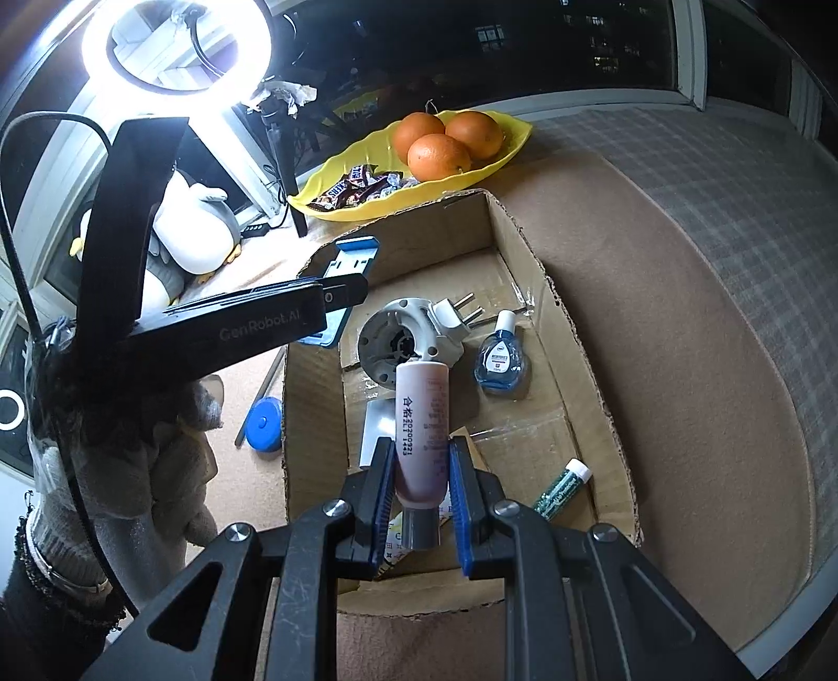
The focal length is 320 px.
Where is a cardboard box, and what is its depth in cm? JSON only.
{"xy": [455, 246], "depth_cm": 26.8}
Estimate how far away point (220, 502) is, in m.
0.249
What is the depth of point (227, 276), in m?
0.431
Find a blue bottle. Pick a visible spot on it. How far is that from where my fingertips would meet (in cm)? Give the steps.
Where the fingertips would meet: pixel (423, 452), depth ≈ 12.9 cm
Blue bottle: pixel (502, 365), depth ≈ 20.1 cm
Ahead = object depth − fingertip depth = 20.1 − 12.9 = 7.2 cm
Right of the fingertips ≈ 5.0 cm
Down from the fingertips ≈ -3.5 cm
Straight-line distance = √(ahead² + right² + down²) = √(7.2² + 5.0² + (-3.5)²) = 9.4 cm
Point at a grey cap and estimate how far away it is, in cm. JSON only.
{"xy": [420, 523], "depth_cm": 10.5}
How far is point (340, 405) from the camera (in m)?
0.243
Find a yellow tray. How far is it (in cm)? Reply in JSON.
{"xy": [373, 150], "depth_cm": 39.0}
